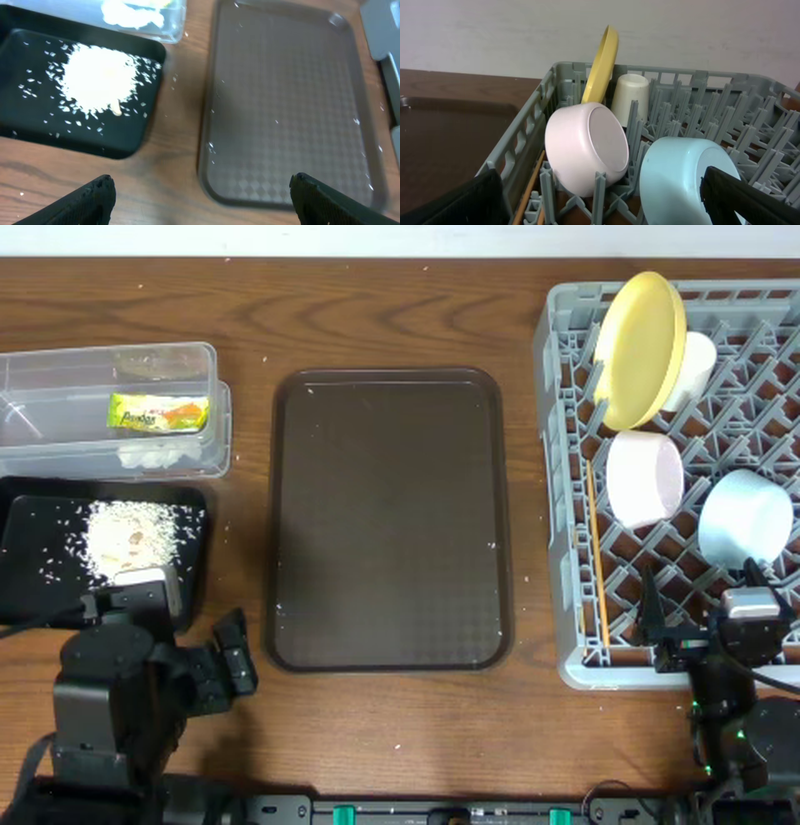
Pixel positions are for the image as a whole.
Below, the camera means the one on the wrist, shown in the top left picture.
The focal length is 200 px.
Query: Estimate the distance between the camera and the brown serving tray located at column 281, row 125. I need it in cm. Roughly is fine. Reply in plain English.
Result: Roughly 34 cm.
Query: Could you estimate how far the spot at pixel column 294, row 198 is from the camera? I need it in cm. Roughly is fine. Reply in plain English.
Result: 9 cm from the camera.
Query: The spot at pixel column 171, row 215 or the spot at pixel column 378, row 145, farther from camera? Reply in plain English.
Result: The spot at pixel column 378, row 145.
